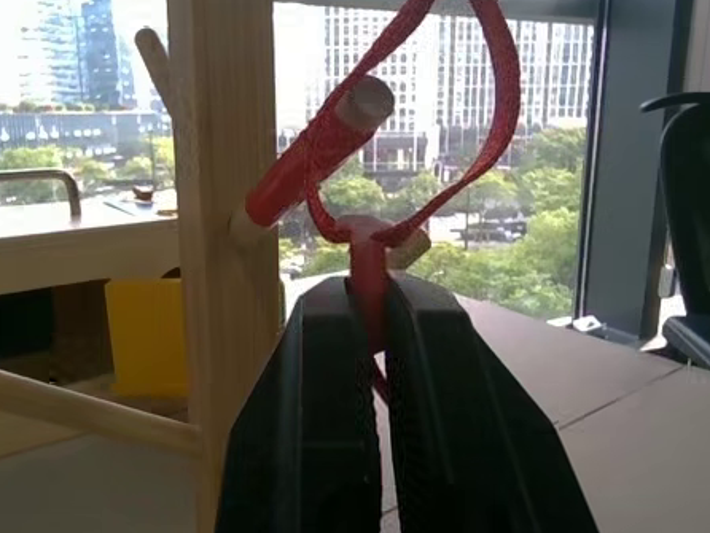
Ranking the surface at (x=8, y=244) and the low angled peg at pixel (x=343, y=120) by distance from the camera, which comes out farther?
the surface at (x=8, y=244)
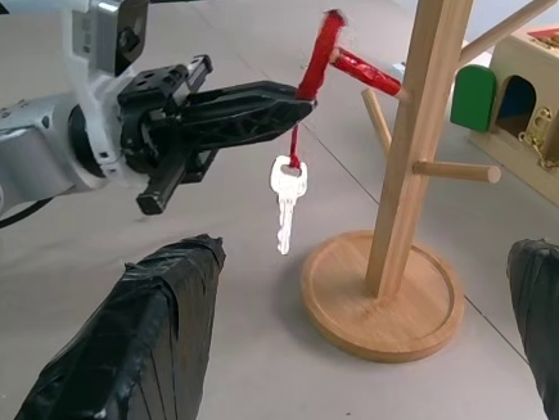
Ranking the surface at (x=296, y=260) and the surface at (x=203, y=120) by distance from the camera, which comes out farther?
the surface at (x=296, y=260)
